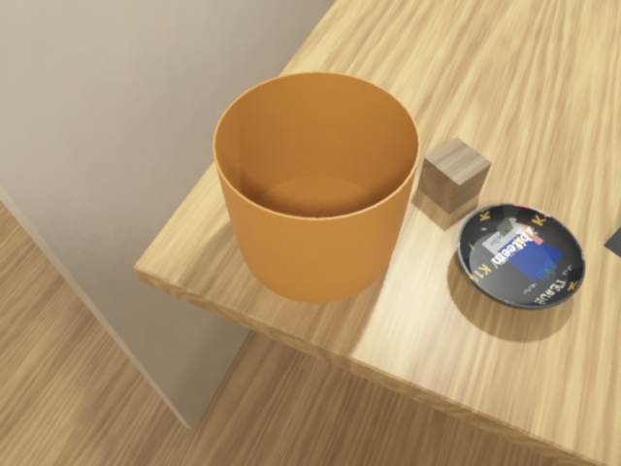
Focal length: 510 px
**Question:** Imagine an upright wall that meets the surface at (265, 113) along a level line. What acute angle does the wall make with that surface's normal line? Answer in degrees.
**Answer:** 90

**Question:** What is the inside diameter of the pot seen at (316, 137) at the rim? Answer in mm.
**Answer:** 147

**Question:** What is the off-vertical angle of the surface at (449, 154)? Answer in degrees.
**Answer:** 90

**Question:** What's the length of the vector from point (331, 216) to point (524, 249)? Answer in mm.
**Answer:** 174

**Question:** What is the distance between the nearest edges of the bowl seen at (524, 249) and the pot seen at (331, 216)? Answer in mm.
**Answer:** 48

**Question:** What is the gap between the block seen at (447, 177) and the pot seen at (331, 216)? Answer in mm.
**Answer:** 39

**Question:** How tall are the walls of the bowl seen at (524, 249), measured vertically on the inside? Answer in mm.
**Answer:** 22

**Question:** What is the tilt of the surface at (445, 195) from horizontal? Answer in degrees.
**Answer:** 90

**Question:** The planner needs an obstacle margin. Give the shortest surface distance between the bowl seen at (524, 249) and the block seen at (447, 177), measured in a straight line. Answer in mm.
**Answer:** 23

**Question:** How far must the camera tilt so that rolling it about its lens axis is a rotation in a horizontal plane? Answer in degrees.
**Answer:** 35

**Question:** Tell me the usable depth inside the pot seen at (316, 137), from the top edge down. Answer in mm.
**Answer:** 121

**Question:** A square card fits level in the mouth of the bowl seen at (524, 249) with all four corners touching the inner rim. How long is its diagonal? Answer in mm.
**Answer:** 99

